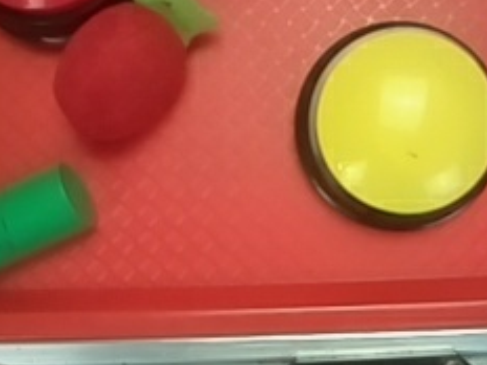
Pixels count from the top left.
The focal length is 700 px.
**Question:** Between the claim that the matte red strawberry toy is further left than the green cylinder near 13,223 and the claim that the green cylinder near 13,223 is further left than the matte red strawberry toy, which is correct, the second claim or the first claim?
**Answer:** the second claim

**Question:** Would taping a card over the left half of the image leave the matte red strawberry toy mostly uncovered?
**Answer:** no

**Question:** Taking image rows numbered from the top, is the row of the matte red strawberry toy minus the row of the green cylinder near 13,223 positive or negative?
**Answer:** negative

